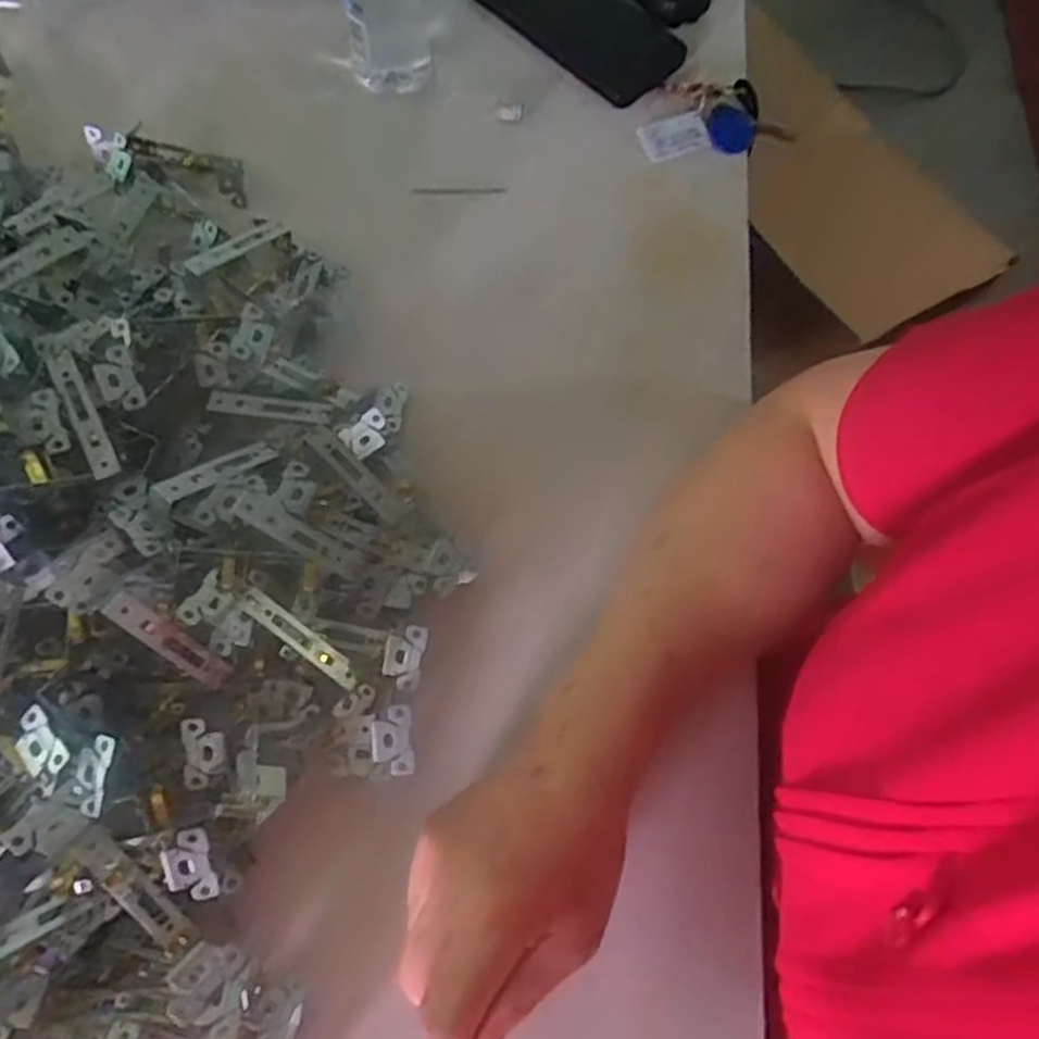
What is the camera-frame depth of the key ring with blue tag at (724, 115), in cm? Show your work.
Edge pixels: (640, 145), (793, 134)
True size across the view ≈ 11.2 cm
Size in pixels = √((793 - 640)² + (145 - 134)²) = 153 px
Focal length ≈ 770 px
Depth = focal length × true size / size in pixels = 770 × 11.2 / 153 = 56.4 cm
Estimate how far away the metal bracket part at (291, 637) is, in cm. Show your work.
Edge pixels: (241, 593), (356, 682)
True size across the view ≈ 7.0 cm
Size in pixels = √((356 - 241)² + (682 - 593)²) = 145 px
Depth = focal length × true size / size in pixels = 770 × 7.0 / 145 = 37.2 cm
